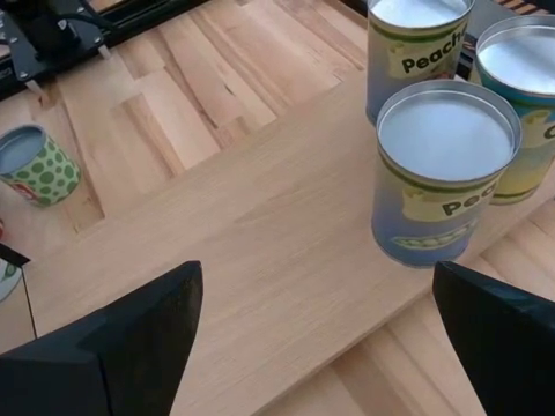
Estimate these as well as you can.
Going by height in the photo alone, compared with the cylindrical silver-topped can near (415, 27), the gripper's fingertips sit lower.
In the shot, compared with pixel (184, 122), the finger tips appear lower.
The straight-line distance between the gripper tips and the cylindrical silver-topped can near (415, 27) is 19.1 centimeters.
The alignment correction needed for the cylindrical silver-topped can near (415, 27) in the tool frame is 6.8 centimeters to the right and 8.1 centimeters up.
